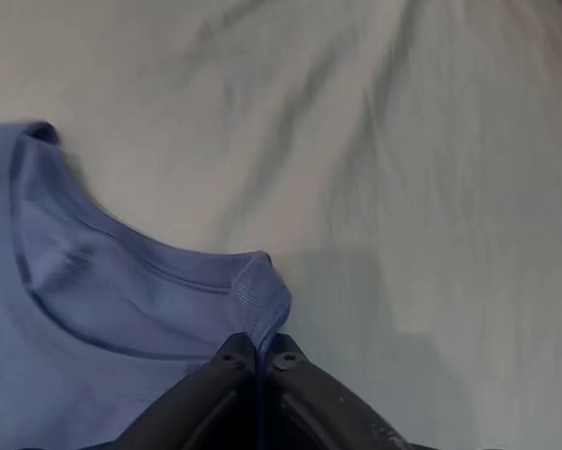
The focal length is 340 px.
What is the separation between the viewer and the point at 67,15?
248 millimetres

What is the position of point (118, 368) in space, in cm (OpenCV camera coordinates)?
(-6.7, 6.2, 12.3)

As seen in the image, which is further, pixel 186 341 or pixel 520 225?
pixel 520 225

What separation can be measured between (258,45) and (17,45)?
0.25 meters

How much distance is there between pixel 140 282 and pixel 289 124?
0.11m

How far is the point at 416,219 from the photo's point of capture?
0.520 feet

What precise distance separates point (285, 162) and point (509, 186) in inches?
5.27

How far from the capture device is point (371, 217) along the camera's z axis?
0.519 feet

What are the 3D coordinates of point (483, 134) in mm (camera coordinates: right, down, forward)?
(131, -55, 184)

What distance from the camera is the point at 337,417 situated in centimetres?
6.6

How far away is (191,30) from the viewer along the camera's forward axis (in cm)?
22.4

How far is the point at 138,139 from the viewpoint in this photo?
0.576ft

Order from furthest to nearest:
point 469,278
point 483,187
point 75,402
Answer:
1. point 483,187
2. point 469,278
3. point 75,402

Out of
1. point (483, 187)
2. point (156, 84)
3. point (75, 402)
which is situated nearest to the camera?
point (75, 402)

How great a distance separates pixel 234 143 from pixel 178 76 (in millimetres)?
72

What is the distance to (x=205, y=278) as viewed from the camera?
14.0cm

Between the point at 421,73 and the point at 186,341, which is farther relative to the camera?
the point at 421,73

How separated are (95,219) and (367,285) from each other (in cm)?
13.2

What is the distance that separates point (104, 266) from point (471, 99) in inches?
9.65

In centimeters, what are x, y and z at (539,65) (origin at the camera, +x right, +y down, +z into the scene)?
(24.5, -14.1, 22.8)

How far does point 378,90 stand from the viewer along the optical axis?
19.6cm

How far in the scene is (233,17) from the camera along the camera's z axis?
232 mm
